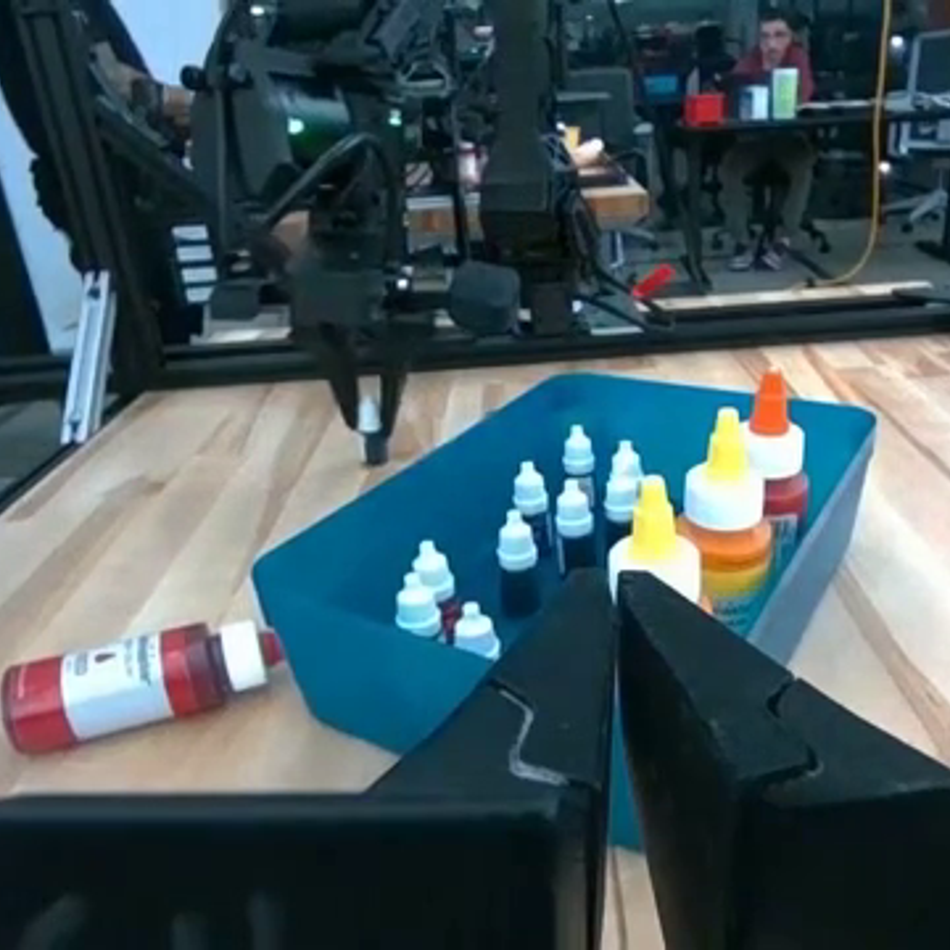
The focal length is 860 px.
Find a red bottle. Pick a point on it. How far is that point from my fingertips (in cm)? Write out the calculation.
Where the fingertips would meet: at (629, 621), depth ≈ 10.9 cm
Red bottle: at (77, 697), depth ≈ 32.2 cm
Ahead = object depth - fingertip depth = 32.2 - 10.9 = 21.3 cm
Right of the fingertips ≈ -18.7 cm
Down from the fingertips ≈ 6.6 cm
Total distance = √(ahead² + right² + down²) = √(21.3² + (-18.7)² + 6.6²) = 29.1 cm
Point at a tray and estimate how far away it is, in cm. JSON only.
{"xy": [386, 682], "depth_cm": 30.0}
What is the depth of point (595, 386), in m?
0.49
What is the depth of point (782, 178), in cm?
356.1
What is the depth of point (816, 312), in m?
0.75
